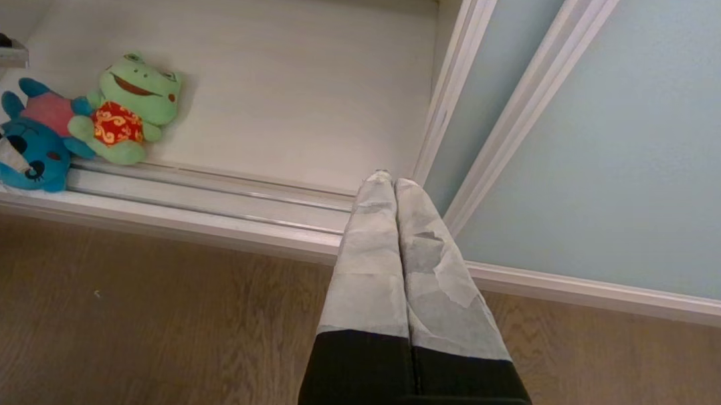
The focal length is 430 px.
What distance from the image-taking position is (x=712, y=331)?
80.1cm

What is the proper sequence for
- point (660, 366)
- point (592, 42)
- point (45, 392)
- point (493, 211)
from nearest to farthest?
1. point (592, 42)
2. point (493, 211)
3. point (45, 392)
4. point (660, 366)

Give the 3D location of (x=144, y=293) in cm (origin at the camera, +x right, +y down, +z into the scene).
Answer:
(-37.6, 15.9, 72.8)

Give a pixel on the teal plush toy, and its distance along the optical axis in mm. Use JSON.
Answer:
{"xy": [31, 148], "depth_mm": 660}

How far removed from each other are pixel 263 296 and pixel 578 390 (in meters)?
0.570

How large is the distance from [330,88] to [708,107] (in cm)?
62.1

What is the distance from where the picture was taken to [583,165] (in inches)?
16.68

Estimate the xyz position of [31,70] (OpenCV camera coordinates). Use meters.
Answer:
(-0.621, -0.250, 0.790)

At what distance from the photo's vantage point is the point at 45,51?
82.7 centimetres

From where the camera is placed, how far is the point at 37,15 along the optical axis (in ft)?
2.772

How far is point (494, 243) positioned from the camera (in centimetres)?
61.9

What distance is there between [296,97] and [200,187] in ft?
0.821

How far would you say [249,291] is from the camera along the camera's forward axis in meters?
0.748

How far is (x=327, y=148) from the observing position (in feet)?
2.582

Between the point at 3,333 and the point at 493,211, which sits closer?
the point at 493,211

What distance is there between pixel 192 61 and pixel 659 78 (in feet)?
2.571

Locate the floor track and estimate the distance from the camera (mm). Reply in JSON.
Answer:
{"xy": [188, 194], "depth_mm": 738}

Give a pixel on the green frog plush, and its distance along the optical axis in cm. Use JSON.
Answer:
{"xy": [129, 107], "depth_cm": 70.6}

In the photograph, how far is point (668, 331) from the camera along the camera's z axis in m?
0.793

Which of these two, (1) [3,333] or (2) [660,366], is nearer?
(1) [3,333]
